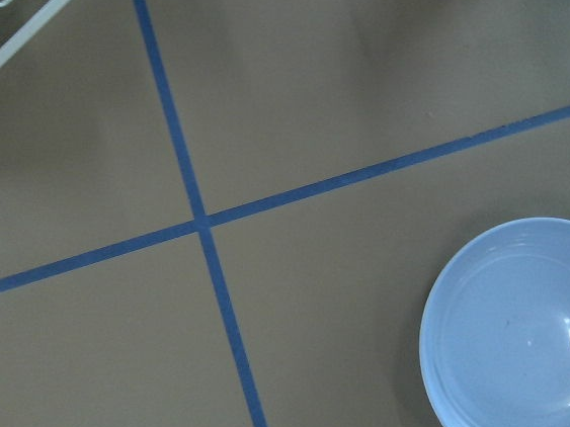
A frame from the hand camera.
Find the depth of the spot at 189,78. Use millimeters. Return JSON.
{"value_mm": 386}
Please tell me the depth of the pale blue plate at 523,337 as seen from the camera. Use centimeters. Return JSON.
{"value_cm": 38.1}
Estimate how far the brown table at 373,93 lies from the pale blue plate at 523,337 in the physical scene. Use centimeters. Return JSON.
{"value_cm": 23.5}
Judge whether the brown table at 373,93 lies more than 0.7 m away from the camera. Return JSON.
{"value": false}
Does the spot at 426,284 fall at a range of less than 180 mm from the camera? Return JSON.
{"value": false}
